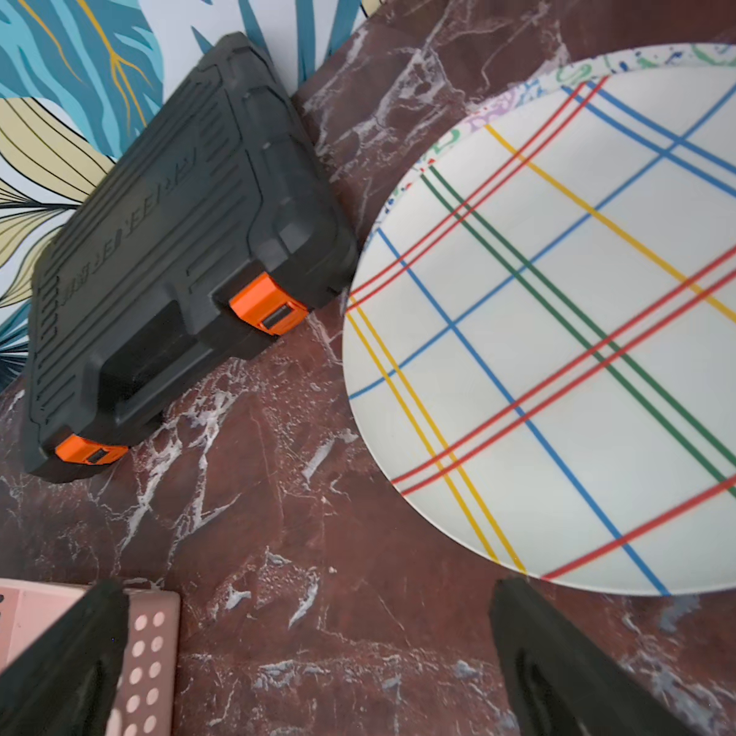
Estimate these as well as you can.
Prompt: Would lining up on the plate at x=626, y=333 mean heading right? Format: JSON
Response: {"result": true}

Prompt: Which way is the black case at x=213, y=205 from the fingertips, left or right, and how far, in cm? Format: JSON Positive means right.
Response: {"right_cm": -7.5}

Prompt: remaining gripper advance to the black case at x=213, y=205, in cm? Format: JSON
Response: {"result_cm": 27.0}

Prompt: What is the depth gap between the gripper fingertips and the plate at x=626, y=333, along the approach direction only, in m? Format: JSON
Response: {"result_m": 0.127}

